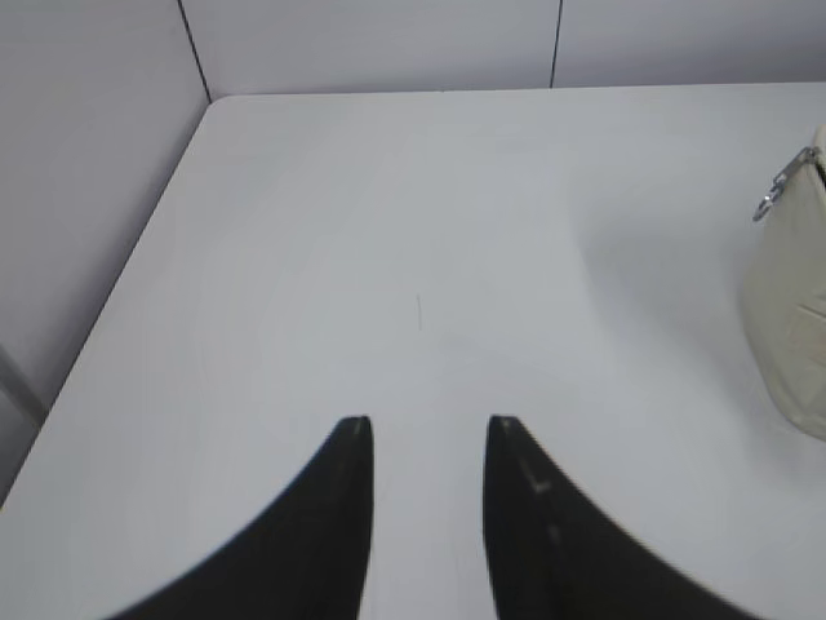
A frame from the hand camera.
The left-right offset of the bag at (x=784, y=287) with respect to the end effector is 23 cm to the right.
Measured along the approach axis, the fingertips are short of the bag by 27 cm.
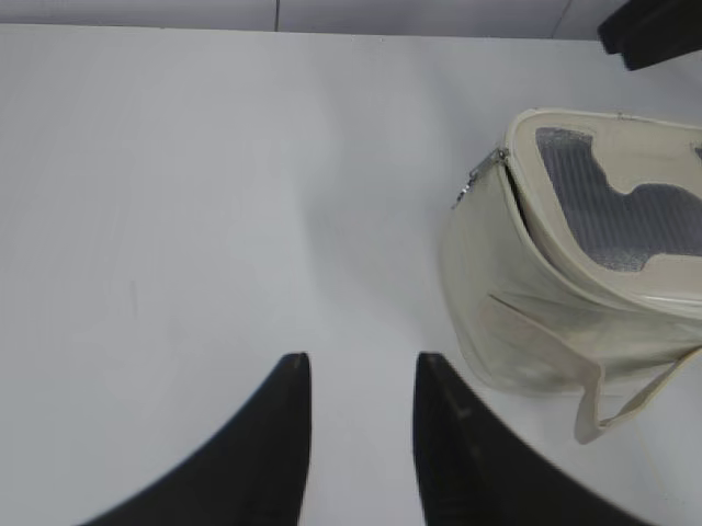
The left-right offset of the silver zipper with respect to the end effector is 9 cm to the right.
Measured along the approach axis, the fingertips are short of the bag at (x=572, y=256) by 17 cm.
